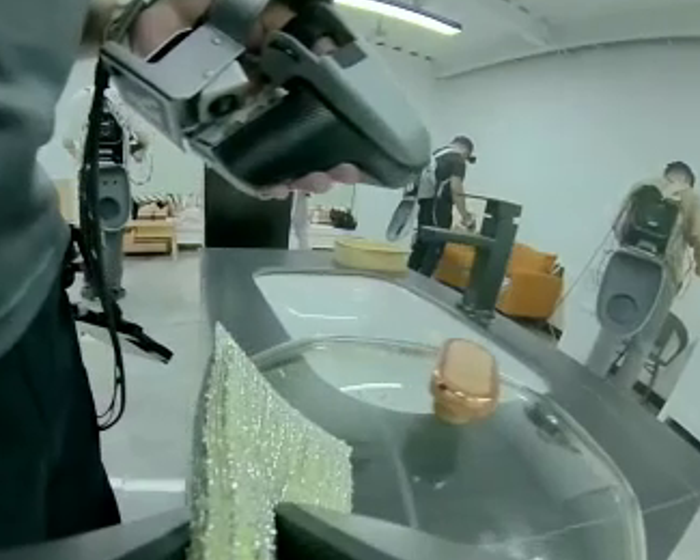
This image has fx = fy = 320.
3D dist pixel [141, 313] to pixel [408, 429] (m): 2.447
the lid at pixel [513, 474] z distance from camera (m): 0.203
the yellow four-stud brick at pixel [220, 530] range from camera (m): No yellow four-stud brick visible.
